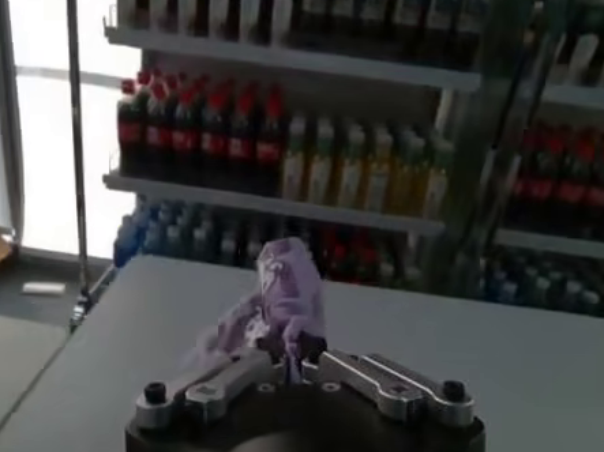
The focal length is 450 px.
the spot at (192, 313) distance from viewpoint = 55 centimetres.
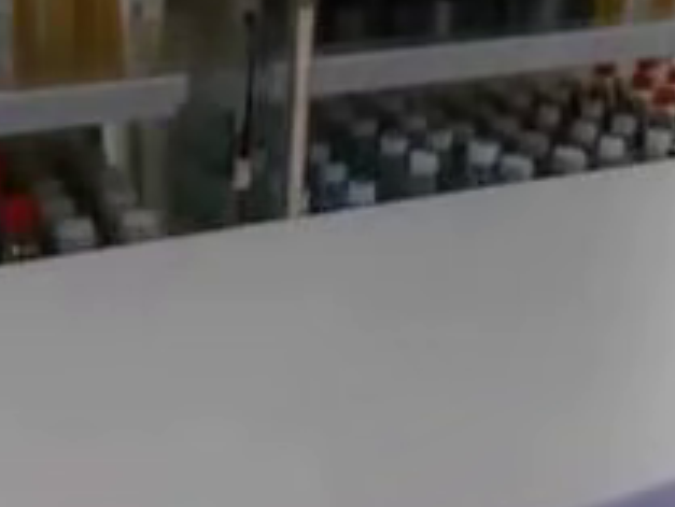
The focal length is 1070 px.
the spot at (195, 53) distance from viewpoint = 106 centimetres.
